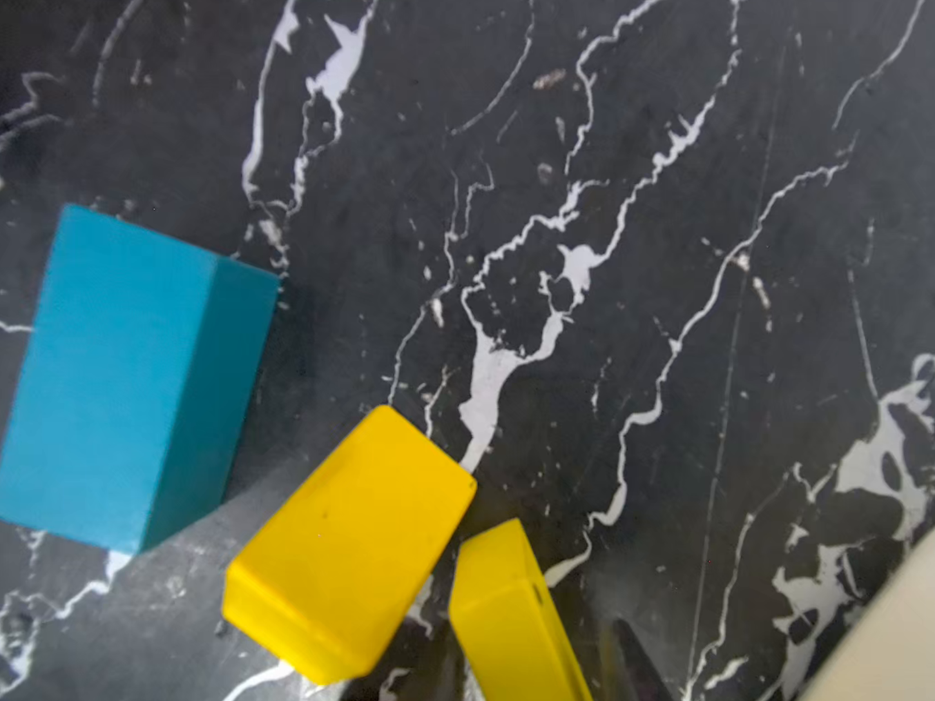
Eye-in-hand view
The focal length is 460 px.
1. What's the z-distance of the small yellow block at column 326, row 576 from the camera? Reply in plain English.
The depth is 82 mm.
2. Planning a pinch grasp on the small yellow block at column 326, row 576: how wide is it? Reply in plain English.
Best guess: 29 mm.
